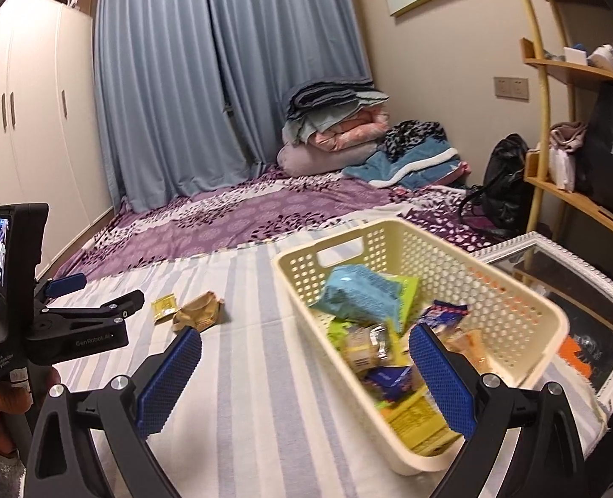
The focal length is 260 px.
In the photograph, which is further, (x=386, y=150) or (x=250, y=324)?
(x=386, y=150)

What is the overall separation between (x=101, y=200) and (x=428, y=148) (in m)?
1.87

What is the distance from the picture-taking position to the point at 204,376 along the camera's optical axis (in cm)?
28.6

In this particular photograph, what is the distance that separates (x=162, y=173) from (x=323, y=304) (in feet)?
5.04

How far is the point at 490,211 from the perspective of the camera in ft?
2.29

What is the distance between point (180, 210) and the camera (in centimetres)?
129.1

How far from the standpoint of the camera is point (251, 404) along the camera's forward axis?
9.67 inches

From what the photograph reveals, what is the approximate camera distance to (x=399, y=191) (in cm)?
103.9

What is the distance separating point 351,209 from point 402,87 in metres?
0.98

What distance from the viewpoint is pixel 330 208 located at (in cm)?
98.7

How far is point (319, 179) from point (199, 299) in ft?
3.65

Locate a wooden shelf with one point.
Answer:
[583,200]

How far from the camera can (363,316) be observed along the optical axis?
0.898 feet

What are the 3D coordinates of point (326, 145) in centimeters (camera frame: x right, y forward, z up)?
(10.6, 130.1, 54.5)

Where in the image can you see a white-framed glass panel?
(578, 304)

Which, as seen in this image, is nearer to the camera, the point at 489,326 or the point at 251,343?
the point at 489,326

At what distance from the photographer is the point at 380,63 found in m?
1.38

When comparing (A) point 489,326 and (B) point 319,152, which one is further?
(B) point 319,152

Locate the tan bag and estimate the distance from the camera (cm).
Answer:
[200, 310], 36.9 cm

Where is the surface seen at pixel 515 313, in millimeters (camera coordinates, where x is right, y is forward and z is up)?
(209, 194, -64)

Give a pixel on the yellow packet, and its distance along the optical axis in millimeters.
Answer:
[165,308], 417 millimeters
